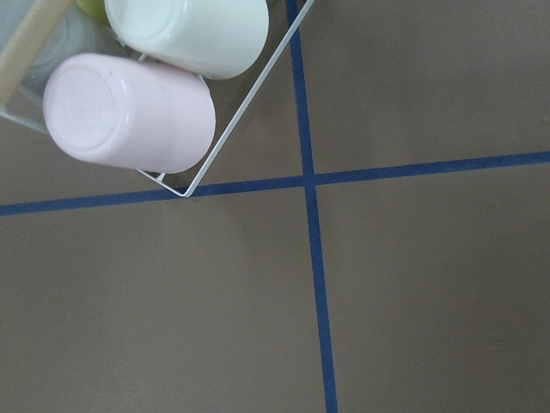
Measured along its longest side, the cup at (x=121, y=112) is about 10.2 centimetres.
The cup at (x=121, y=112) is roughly 5.9 centimetres across.
